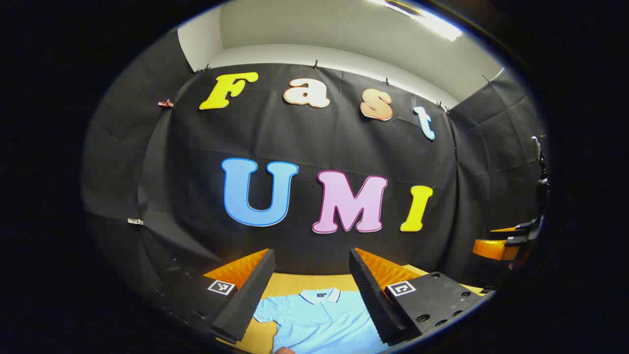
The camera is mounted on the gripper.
is point (406, 259) more distant from the lens than point (232, 214)
A: No B: Yes

B

is point (215, 134) more distant from the lens than point (422, 225)
A: Yes B: No

B

distance from point (406, 259) to point (422, 225)?
A: 77.2 cm B: 45.3 cm C: 26.6 cm D: 15.6 cm

C

